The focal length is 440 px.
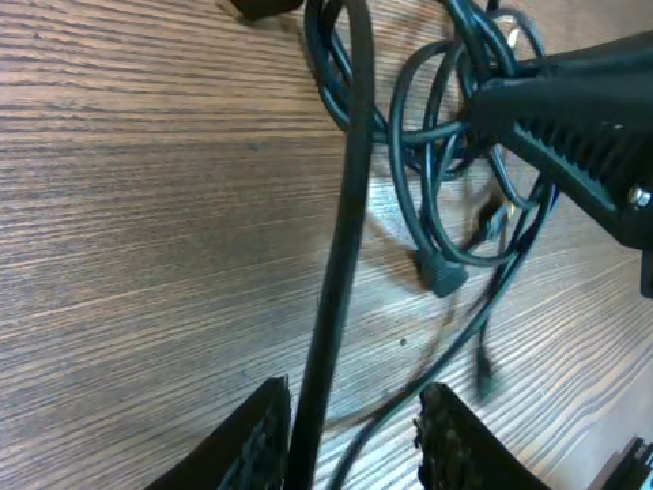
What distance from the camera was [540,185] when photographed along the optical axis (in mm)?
274

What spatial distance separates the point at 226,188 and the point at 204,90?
33 mm

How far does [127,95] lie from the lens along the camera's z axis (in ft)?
0.453

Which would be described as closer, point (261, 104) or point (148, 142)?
point (148, 142)

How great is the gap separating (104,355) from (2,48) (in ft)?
0.288

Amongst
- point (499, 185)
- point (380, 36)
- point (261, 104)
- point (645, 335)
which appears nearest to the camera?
point (261, 104)

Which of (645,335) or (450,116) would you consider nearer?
(450,116)

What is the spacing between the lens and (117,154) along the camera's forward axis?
0.451ft

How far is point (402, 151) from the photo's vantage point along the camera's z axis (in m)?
0.176

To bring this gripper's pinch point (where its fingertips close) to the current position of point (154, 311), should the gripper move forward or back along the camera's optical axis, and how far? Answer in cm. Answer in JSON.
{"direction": "forward", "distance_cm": 5.2}

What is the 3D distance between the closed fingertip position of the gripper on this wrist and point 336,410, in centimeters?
10.9

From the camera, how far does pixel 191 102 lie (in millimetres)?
150

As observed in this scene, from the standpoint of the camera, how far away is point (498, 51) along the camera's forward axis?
5.58 inches

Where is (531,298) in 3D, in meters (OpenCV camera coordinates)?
(0.144, 0.038, 0.299)

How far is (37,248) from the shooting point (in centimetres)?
12.7

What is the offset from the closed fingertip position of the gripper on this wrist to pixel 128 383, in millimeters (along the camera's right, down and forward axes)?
(-69, 9, 49)

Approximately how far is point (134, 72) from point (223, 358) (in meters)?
0.099

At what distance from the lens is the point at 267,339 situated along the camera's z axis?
0.173 metres

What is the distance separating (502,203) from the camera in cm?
26.6

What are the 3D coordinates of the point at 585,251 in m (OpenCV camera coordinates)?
(0.217, 0.005, 0.351)

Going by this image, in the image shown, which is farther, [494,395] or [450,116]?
[494,395]

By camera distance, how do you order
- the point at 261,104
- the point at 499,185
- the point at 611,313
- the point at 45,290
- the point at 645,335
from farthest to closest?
the point at 645,335, the point at 611,313, the point at 499,185, the point at 261,104, the point at 45,290

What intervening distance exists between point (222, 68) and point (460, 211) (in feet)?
0.480

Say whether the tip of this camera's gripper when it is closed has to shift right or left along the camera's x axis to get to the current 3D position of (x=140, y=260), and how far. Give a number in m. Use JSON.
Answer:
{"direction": "left", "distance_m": 0.065}

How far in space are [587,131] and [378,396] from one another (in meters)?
0.147

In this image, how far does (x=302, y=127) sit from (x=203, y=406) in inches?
4.33

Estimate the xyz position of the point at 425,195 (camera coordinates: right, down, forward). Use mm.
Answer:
(44, -22, 192)
